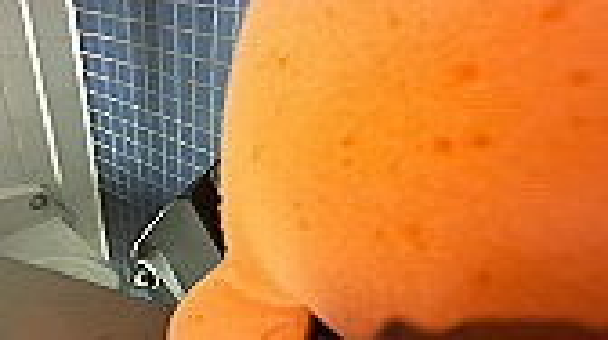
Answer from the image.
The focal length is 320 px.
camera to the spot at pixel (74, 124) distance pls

Somewhere near 94 centimeters.

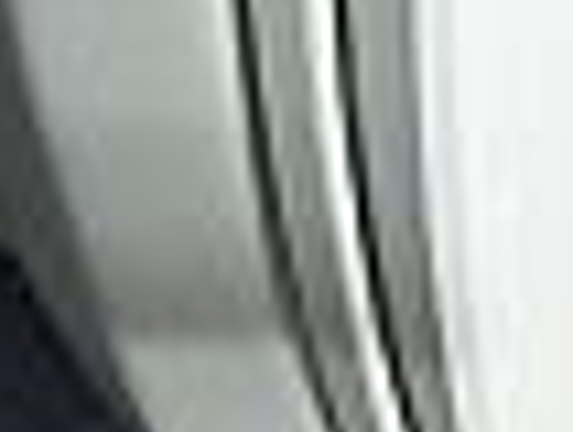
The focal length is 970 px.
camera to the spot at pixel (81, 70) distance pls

Somewhere near 20 centimeters.

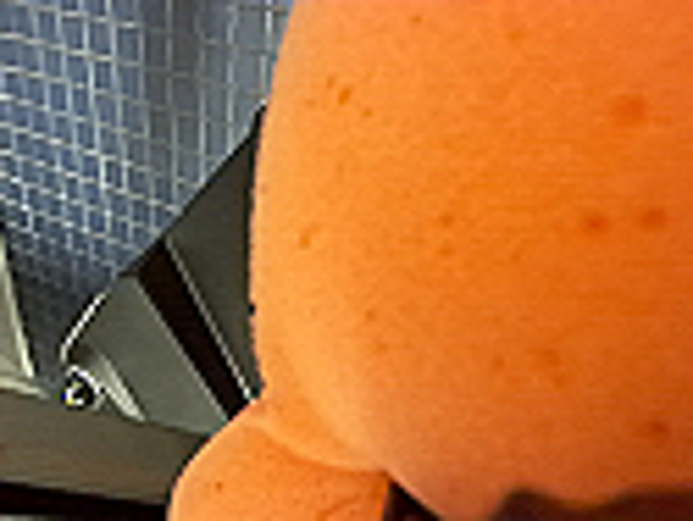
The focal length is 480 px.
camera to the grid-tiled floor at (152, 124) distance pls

Somewhere near 74 centimeters.

